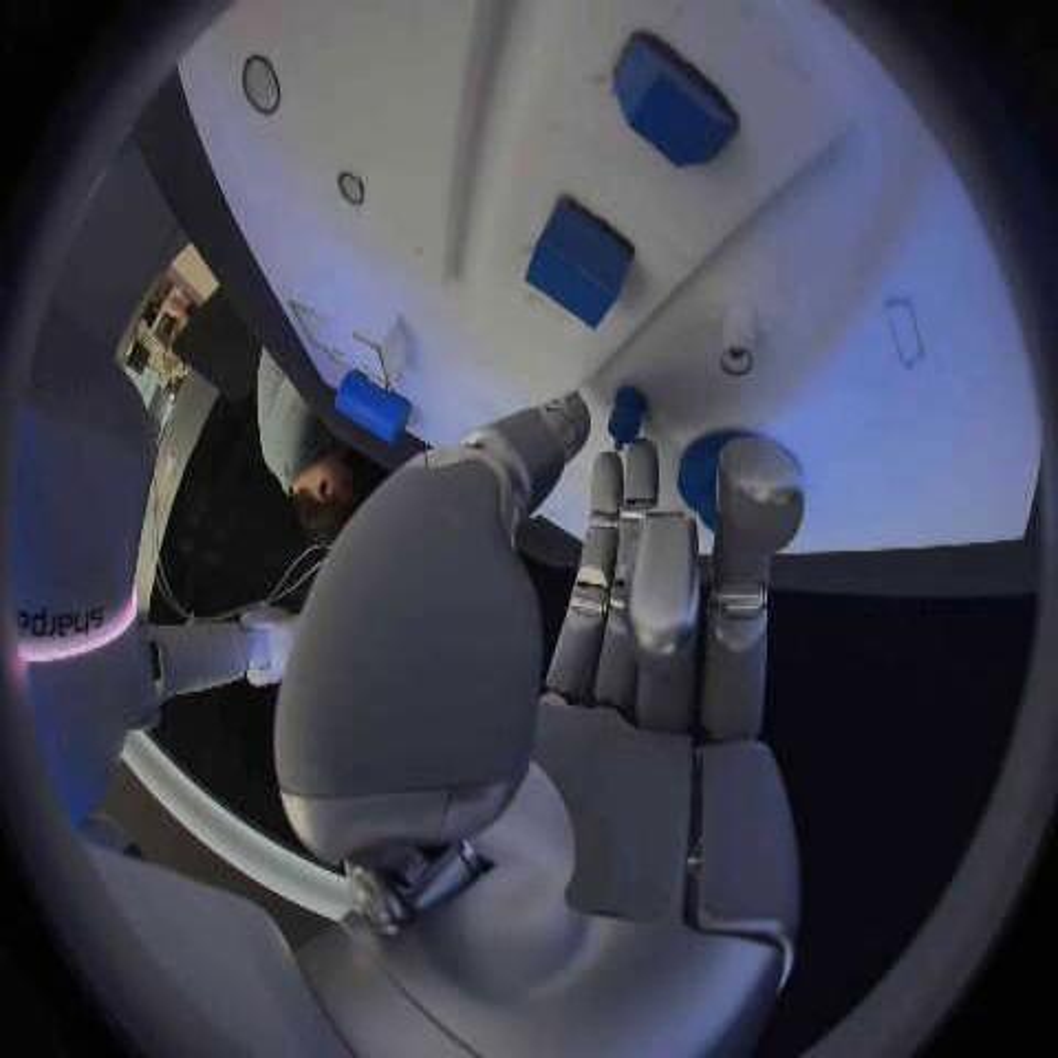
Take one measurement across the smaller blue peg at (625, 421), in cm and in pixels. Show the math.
Real size ≈ 2.4 cm
Edges: (619, 448), (634, 388)
Apparent size = √((634 − 619)² + (448 − 388)²) = 62 px
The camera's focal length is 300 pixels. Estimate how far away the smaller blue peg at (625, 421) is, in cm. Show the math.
Depth = focal length × real size ÷ apparent size = 300 × 2.4 ÷ 62 = 11.6 cm
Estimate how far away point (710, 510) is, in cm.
13.5
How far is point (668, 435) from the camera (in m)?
0.137
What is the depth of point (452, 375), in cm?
17.1
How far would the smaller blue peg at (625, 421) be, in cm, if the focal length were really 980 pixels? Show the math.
Depth = focal length × real size ÷ apparent size = 980 × 2.4 ÷ 62 = 37.9 cm
